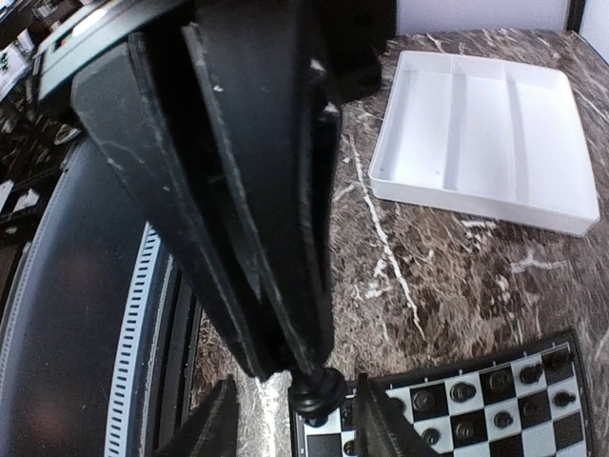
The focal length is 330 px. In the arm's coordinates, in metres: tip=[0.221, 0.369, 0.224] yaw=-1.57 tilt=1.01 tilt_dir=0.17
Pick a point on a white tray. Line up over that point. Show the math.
White tray: at (482, 138)
Going straight down, the gripper lands at: (296, 395)
Error right in the image ≈ 0.194 m
Error up in the image ≈ 0.283 m
Image right, in the arm's axes = (cos(yaw), sin(yaw)) = (cos(-1.57), sin(-1.57)) = (0.001, -1.000)
Image up, in the arm's axes = (-sin(yaw), cos(yaw)) = (1.000, 0.001)
Move = error right × image right + error up × image up = 0.194 × (0.001, -1.000) + 0.283 × (1.000, 0.001) = (0.283, -0.194) m
Goal = tip + move = (0.221, 0.369) + (0.283, -0.194) = (0.504, 0.175) m
Length of the move = √(0.283² + (-0.194)²) = 0.343 m
Lined up before moving (within 0.02 m)? 0.343 ≥ 0.02, so no
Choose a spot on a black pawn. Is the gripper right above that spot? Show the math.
Black pawn: at (504, 419)
Going straight down, the gripper lands at: (296, 395)
Error right in the image ≈ 0.129 m
Error up in the image ≈ -0.036 m
Image right, in the arm's axes = (cos(yaw), sin(yaw)) = (cos(-1.57), sin(-1.57)) = (0.001, -1.000)
Image up, in the arm's axes = (-sin(yaw), cos(yaw)) = (1.000, 0.001)
Move = error right × image right + error up × image up = 0.129 × (0.001, -1.000) + (-0.036) × (1.000, 0.001) = (-0.036, -0.129) m
Goal = tip + move = (0.221, 0.369) + (-0.036, -0.129) = (0.185, 0.240) m
Length of the move = √((-0.036)² + (-0.129)²) = 0.134 m
Lined up (within 0.02 m)? 0.134 ≥ 0.02, so no
